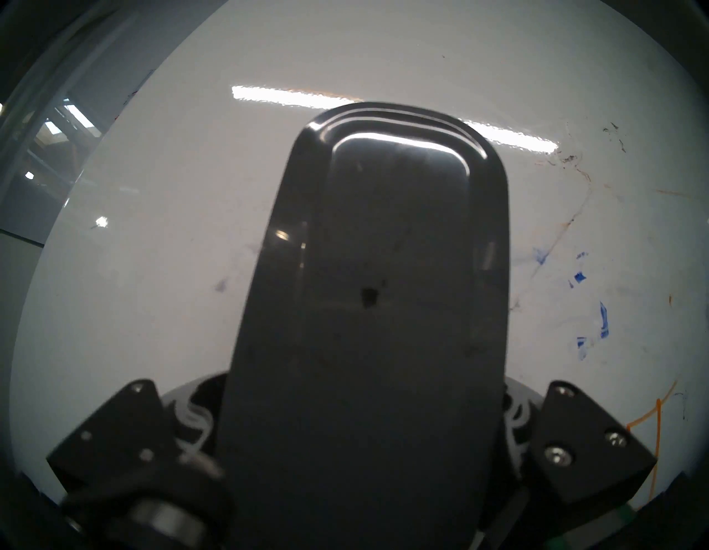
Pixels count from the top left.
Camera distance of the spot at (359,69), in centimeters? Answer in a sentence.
The spot at (359,69) sits 21.2 cm from the camera.

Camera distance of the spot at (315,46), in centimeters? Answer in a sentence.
The spot at (315,46) sits 22.4 cm from the camera.

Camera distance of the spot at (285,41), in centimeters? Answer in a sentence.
The spot at (285,41) sits 22.8 cm from the camera.

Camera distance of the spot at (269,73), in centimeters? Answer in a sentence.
The spot at (269,73) sits 21.6 cm from the camera.

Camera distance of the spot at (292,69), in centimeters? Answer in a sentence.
The spot at (292,69) sits 21.6 cm from the camera.

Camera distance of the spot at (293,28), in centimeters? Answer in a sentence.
The spot at (293,28) sits 23.4 cm from the camera.

